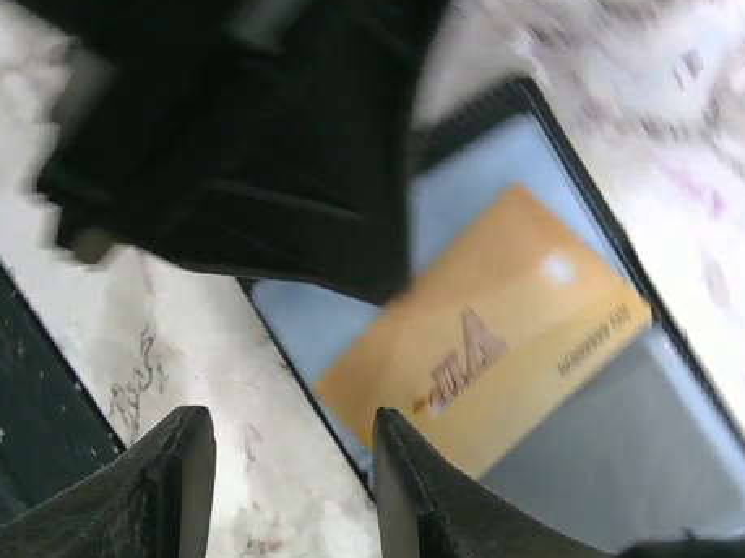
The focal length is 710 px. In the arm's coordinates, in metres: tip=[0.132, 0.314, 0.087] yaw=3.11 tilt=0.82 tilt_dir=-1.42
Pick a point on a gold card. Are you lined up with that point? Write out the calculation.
Gold card: at (510, 321)
Where the gripper would land if lowered vertically: (339, 380)
Offset right in the picture ≈ 0.049 m
Offset up in the picture ≈ 0.018 m
Picture right, in the arm's axes = (cos(yaw), sin(yaw)) = (cos(3.11), sin(3.11)) = (-1.000, 0.032)
Picture up, in the arm's axes = (-sin(yaw), cos(yaw)) = (-0.032, -1.000)
Move = offset right × picture right + offset up × picture up = 0.049 × (-1.000, 0.032) + 0.018 × (-0.032, -1.000) = (-0.050, -0.016) m
New position = tip + move = (0.132, 0.314) + (-0.050, -0.016) = (0.082, 0.298) m
Distance to move = √((-0.050)² + (-0.016)²) = 0.052 m
Lined up (within 0.02 m)? 0.052 ≥ 0.02, so no
